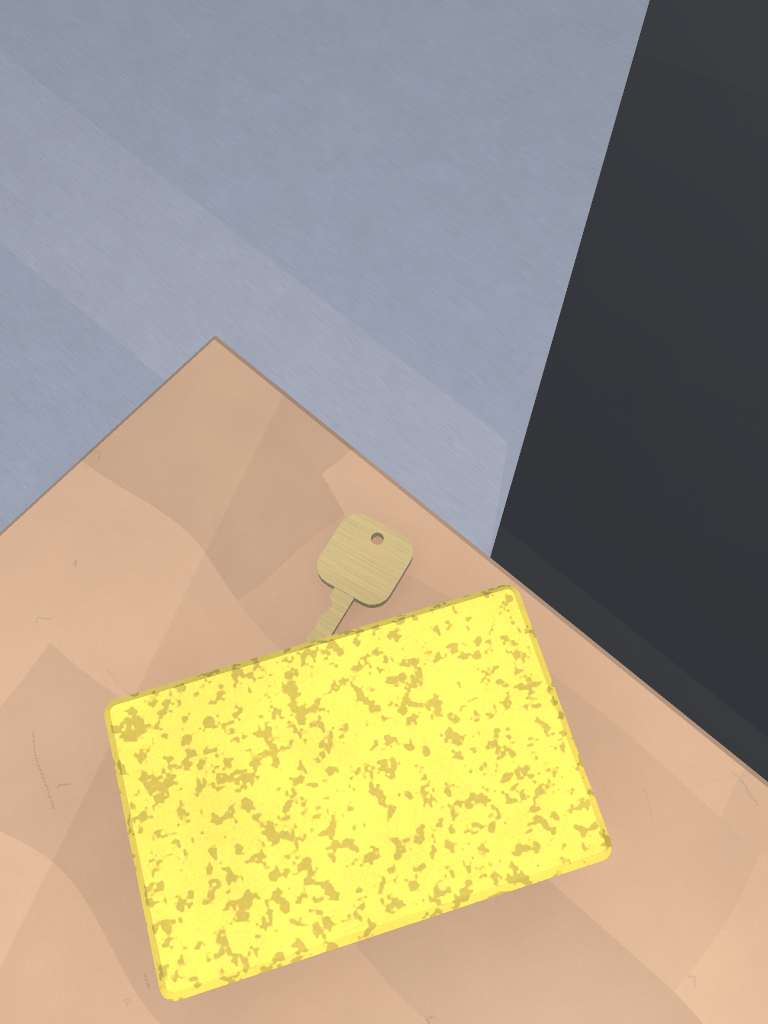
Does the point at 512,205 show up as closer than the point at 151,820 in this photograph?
No

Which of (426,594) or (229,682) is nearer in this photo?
(229,682)

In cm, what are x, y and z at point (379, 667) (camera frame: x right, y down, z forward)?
(-0.1, 4.1, 26.6)

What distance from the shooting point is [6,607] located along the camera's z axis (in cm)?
30.9

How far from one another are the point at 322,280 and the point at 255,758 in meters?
1.232

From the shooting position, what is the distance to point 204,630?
1.006 feet

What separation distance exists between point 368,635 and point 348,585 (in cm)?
4.1

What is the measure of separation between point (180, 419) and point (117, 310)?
114.6 centimetres

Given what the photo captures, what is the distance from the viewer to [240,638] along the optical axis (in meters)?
0.306

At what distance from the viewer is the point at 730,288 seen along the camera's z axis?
1.955 feet

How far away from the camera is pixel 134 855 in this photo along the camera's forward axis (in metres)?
0.250

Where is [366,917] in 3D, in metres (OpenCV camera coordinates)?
(-0.004, 0.097, 0.244)

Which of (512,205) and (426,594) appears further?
(512,205)

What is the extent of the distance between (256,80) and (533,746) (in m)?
1.507

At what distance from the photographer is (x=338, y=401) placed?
1.356 meters

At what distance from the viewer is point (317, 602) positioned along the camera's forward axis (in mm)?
310

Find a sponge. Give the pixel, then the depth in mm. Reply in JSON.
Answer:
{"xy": [348, 789], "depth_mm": 255}

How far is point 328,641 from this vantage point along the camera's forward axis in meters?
0.269
